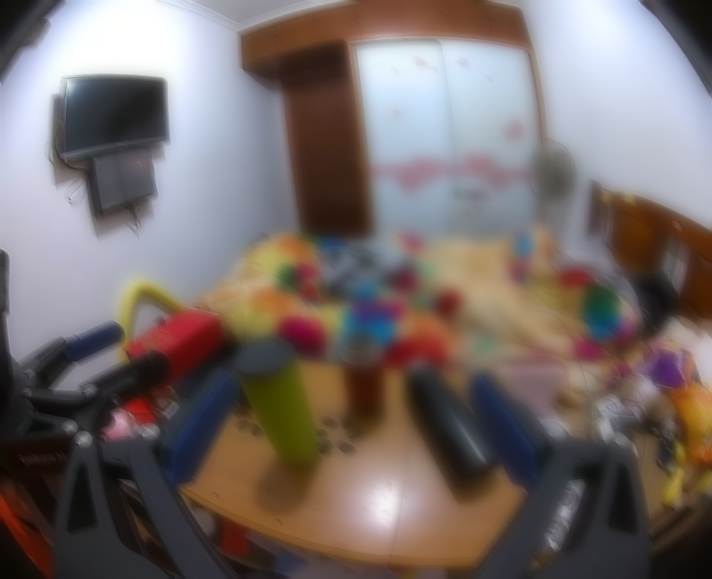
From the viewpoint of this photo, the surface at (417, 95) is 1.72 m away.
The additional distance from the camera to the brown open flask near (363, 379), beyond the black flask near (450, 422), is 0.06 m.
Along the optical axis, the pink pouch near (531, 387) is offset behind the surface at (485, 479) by 0.22 m.
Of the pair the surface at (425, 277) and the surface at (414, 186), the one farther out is the surface at (414, 186).
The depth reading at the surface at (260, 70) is 1.91 m.
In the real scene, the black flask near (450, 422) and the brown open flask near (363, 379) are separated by 0.13 m, point to point.
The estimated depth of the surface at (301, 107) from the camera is 2.43 m.
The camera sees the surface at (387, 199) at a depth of 2.21 m.
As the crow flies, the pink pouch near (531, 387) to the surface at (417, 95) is 2.19 m.
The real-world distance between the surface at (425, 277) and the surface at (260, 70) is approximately 2.62 m.
